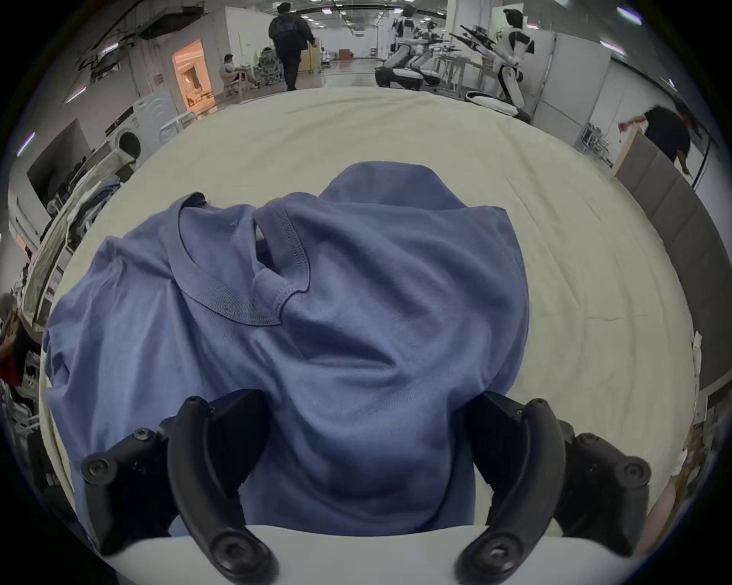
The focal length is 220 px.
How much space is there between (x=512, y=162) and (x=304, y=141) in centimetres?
28.7

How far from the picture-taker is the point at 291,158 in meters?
0.200

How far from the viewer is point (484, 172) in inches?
7.68

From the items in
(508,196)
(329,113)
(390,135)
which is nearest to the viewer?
(508,196)

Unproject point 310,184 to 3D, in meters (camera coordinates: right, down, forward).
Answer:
(-0.049, -0.097, 0.173)

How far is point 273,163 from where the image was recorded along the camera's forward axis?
19.7 cm

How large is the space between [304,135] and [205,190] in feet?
0.490

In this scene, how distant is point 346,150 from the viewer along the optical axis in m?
0.205

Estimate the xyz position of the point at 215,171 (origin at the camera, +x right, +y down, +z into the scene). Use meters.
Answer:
(-0.191, -0.156, 0.203)

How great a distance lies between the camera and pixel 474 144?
238 millimetres

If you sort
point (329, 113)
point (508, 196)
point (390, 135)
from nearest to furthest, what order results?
point (508, 196)
point (390, 135)
point (329, 113)

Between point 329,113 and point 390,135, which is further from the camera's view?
point 329,113

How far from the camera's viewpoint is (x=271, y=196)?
0.547 feet

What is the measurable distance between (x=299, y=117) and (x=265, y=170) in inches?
8.18

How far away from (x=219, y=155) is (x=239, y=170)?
104mm

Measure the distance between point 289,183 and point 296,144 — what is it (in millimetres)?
97

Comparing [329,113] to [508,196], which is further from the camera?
[329,113]

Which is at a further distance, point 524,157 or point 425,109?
point 425,109

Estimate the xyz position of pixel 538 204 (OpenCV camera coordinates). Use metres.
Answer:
(0.190, -0.098, 0.176)

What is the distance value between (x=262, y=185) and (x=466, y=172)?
0.206 metres

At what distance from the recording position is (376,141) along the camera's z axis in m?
0.220

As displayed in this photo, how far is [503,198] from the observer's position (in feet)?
0.566

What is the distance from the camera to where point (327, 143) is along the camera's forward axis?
218 millimetres
